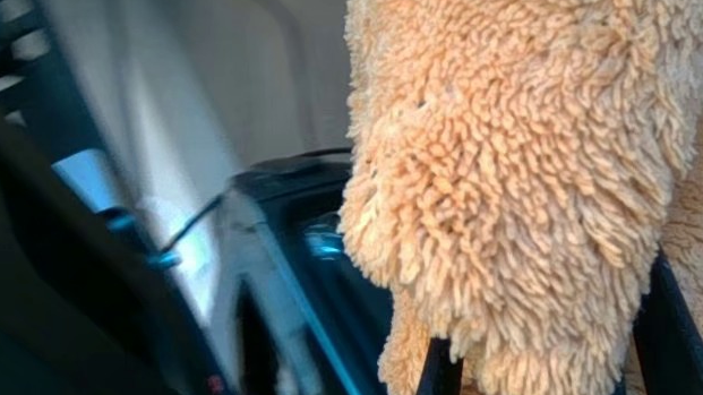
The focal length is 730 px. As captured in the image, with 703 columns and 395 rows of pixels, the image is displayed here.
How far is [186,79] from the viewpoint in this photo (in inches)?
67.40

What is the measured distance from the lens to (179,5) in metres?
1.581

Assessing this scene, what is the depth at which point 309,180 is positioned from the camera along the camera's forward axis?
46.6 cm

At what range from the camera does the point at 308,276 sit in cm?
43.3

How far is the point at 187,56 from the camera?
1.626 metres

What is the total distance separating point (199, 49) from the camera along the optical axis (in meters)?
1.529

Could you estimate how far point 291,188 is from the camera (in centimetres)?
46.0

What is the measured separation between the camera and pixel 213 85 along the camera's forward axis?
4.930 feet
